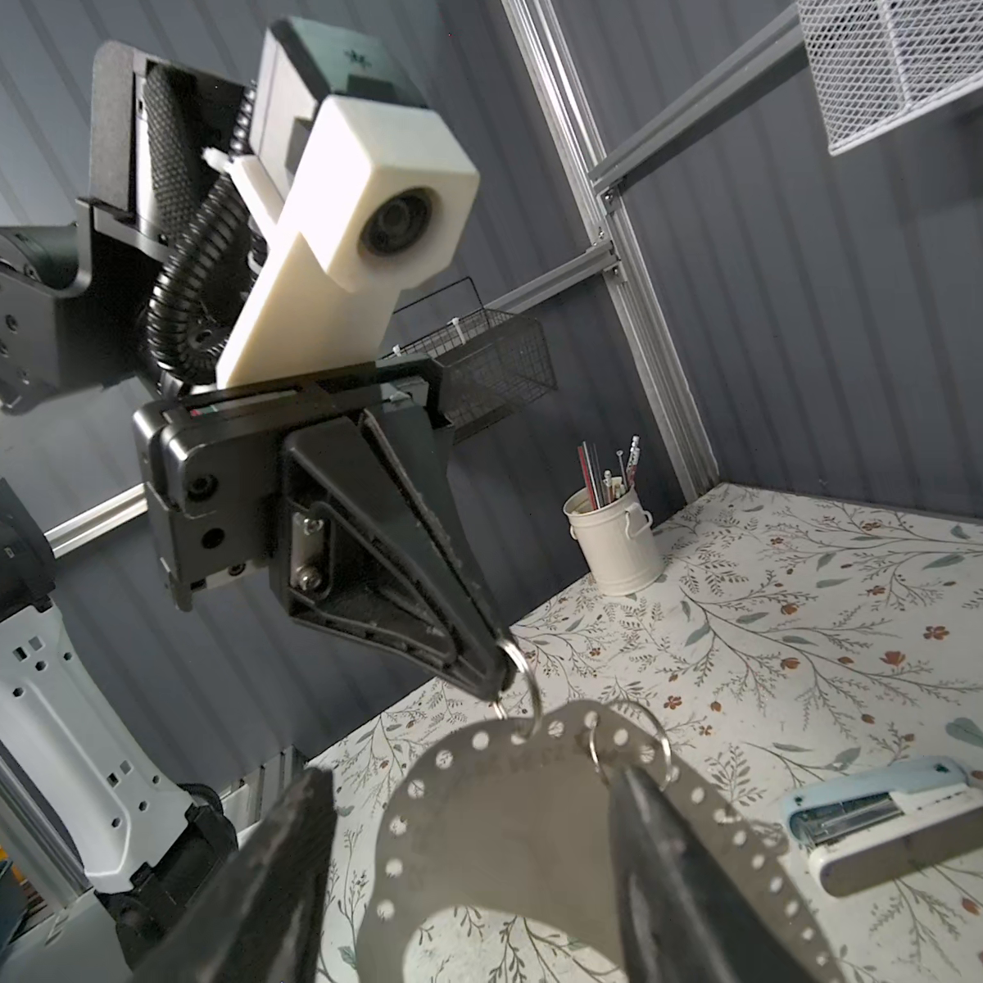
Operator question: how far should I jog the arm left/right and up/down to center on the stapler at pixel (881, 824)? Use cm. Answer: 23.6 centimeters to the right; 21.9 centimeters down
how much further does the gripper need to advance to be level with the stapler at pixel (881, 824)
Use cm. Answer: roughly 13.4 centimeters
